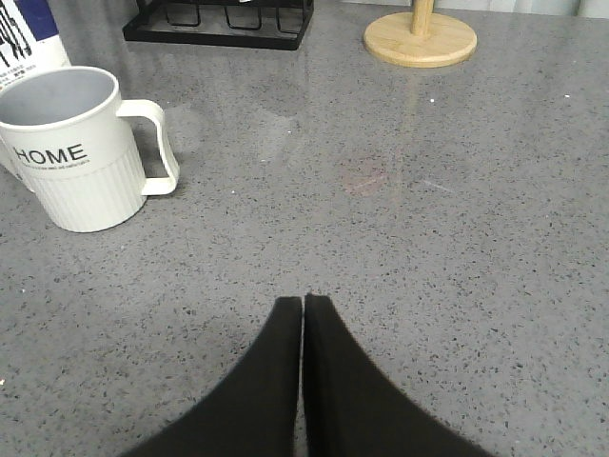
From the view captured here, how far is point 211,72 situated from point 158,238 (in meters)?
0.26

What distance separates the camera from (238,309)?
1.007ft

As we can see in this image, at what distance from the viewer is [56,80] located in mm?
345

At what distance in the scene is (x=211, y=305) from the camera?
31.0cm

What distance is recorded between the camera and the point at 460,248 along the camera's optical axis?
13.32 inches

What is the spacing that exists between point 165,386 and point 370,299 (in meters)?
0.14

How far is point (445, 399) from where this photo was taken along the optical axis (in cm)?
25.8

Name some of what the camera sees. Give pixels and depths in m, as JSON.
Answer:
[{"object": "grey counter", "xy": [456, 219], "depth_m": 0.361}]

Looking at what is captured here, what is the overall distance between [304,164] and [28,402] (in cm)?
26.3

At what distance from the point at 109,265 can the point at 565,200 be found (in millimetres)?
349

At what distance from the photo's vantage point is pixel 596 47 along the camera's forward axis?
55.7 cm

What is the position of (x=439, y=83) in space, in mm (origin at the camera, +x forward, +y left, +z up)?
(508, -148, 144)

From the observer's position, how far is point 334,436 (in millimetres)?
60

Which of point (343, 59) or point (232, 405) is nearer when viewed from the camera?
point (232, 405)

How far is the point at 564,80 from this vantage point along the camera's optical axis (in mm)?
504

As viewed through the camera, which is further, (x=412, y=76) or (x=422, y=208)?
(x=412, y=76)

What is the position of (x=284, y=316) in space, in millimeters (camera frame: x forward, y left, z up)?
(100, 4, -21)

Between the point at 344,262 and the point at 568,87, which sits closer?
the point at 344,262
